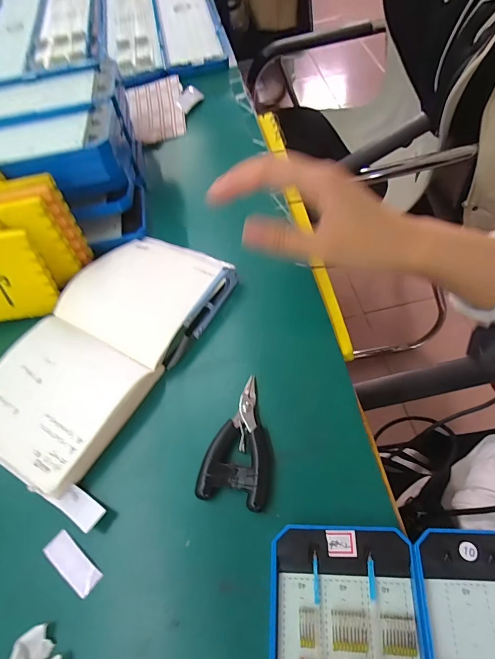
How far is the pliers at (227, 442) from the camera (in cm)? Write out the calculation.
Edge pixels: (252, 376), (225, 489)
Physical span across the view ~ 8.7 cm
Apparent span = sqrt((252 - 225)**2 + (489 - 376)**2) = 116 px
Focal length ~ 350 px
Depth = focal length * physical span / apparent span = 350 * 8.7 / 116 = 26.2 cm
